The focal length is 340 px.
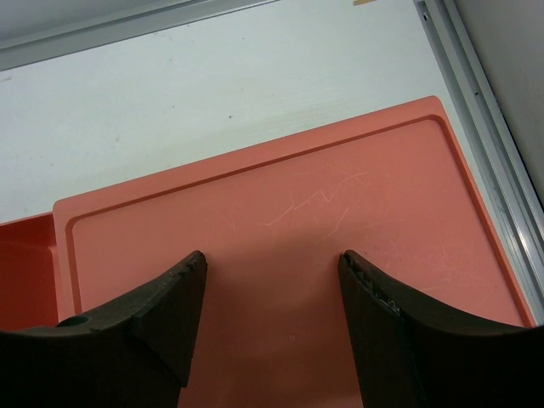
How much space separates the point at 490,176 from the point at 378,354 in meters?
0.287

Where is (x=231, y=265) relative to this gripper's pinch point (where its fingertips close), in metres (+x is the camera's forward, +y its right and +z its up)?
(0.002, -0.018, -0.003)

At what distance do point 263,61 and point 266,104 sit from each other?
0.048 m

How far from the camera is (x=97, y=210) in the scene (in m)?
0.159

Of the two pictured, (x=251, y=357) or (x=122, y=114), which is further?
(x=122, y=114)

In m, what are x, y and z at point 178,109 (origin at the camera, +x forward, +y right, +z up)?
(0.332, -0.098, 0.097)

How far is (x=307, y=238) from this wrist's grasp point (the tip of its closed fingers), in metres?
0.018

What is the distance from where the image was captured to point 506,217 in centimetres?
31.0

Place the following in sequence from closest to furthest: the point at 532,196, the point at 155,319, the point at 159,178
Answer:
the point at 155,319 < the point at 159,178 < the point at 532,196

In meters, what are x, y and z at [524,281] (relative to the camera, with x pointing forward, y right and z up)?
(0.296, 0.223, -0.068)

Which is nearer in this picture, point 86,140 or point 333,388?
point 333,388

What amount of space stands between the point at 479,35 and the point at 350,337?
37.8 cm

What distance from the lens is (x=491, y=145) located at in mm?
319

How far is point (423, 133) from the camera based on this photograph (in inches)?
6.10

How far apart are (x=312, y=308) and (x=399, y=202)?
2.39 inches

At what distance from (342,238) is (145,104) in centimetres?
27.4

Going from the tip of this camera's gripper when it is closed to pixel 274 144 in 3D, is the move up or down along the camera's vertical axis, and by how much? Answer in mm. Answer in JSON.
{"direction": "up", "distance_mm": 53}

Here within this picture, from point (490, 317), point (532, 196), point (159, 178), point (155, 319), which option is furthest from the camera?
point (532, 196)

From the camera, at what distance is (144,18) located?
365mm

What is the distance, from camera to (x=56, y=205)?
162 millimetres

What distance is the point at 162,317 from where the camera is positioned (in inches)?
3.51

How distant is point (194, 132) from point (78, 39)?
0.606 ft

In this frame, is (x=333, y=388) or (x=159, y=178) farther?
(x=159, y=178)

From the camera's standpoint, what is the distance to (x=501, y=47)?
335mm

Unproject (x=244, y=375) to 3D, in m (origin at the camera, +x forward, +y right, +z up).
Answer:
(0.140, -0.013, -0.071)

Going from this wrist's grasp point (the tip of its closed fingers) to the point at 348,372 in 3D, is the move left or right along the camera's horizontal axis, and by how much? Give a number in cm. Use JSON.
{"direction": "right", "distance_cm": 3.2}

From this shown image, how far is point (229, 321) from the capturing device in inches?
5.73
